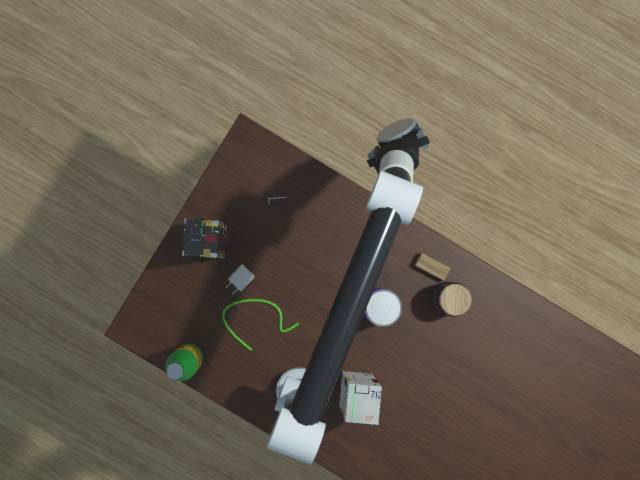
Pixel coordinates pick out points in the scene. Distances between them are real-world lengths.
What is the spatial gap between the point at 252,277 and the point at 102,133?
0.983 m

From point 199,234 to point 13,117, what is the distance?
1.210 metres

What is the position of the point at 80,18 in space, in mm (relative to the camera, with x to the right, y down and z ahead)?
(-695, -643, 2684)

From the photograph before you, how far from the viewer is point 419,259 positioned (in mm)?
1918

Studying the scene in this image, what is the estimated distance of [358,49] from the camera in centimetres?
270.7

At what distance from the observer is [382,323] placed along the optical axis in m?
1.829

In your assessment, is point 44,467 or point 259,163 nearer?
point 259,163

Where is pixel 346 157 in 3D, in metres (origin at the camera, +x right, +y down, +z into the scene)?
(0.077, -0.241, 2.698)

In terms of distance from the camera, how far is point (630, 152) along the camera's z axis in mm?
2725

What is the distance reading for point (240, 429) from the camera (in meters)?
2.668

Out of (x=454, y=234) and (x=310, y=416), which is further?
(x=454, y=234)

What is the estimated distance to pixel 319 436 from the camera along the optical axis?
58.39 inches

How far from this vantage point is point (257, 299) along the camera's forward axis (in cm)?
192.7

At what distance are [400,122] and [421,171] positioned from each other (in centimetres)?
90.2

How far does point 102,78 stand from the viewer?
268.1 cm

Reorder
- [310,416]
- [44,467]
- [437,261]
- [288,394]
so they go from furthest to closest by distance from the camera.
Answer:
1. [44,467]
2. [437,261]
3. [288,394]
4. [310,416]

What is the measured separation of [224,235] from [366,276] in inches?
17.59

